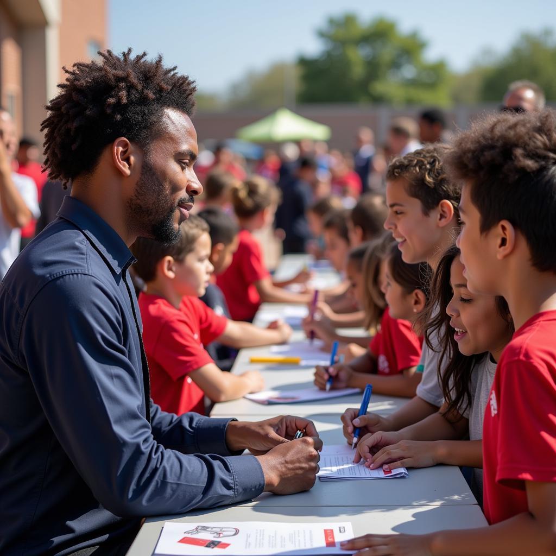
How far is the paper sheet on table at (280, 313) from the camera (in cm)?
486.7
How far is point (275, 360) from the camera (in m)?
3.545
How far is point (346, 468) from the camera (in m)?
2.016
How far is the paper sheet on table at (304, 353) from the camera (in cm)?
380.9
